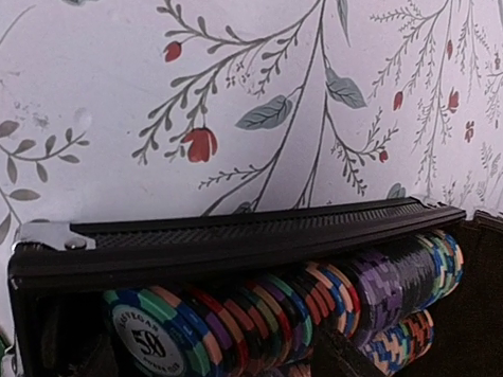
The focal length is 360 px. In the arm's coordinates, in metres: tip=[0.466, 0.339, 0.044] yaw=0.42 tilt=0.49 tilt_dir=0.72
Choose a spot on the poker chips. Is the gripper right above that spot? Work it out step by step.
Poker chips: pixel (292, 300)
Spot straight below the gripper: (214, 349)
Error right in the picture ≈ 0.027 m
Error up in the picture ≈ 0.009 m
Picture right, in the arm's axes = (cos(yaw), sin(yaw)) = (cos(0.42), sin(0.42)) = (0.913, 0.408)
Picture up, in the arm's axes = (-sin(yaw), cos(yaw)) = (-0.408, 0.913)
Move = error right * picture right + error up * picture up = 0.027 * (0.913, 0.408) + 0.009 * (-0.408, 0.913) = (0.021, 0.019) m
New position = tip + move = (0.466, 0.339) + (0.021, 0.019) = (0.487, 0.358) m
Distance to move = sqrt(0.021^2 + 0.019^2) = 0.028 m
Lined up (within 0.02 m)? 0.028 >= 0.02, so no
